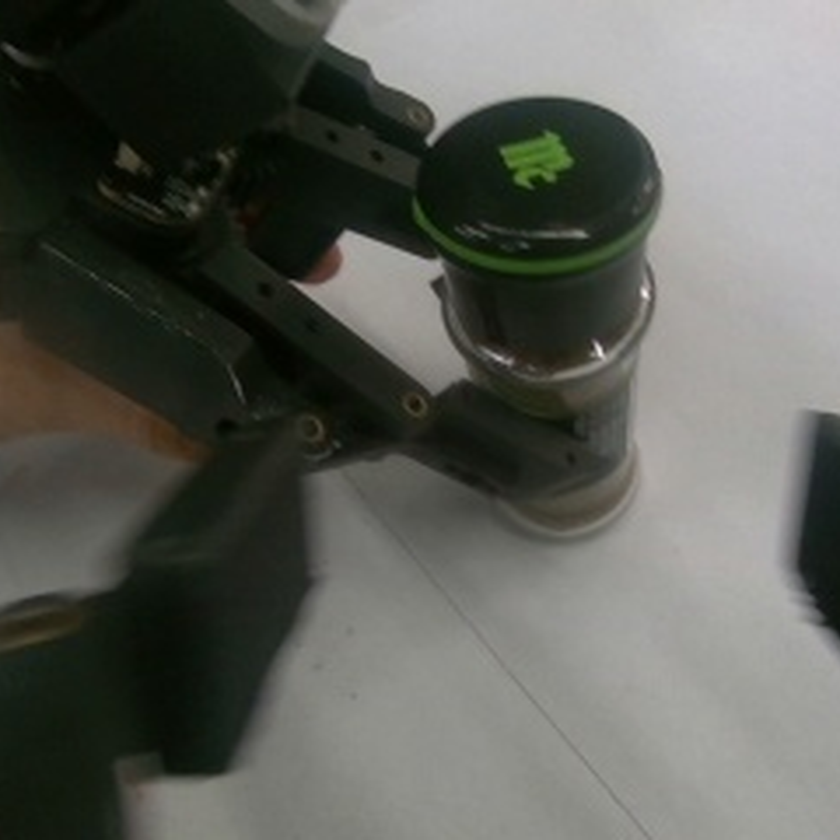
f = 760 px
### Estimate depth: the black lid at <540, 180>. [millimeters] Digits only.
121

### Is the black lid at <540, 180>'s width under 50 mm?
Yes.

